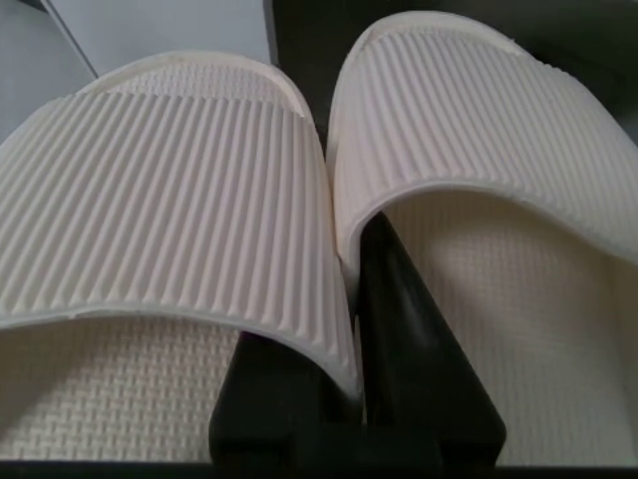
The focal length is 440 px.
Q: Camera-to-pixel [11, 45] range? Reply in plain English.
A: The camera is 44.4 in from pixel [11, 45].
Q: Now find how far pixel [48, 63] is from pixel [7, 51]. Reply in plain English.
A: Around 5.6 in.
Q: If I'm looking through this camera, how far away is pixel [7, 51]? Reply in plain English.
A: Approximately 44.2 in.
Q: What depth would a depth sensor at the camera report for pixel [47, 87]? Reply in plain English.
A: 42.0 in.
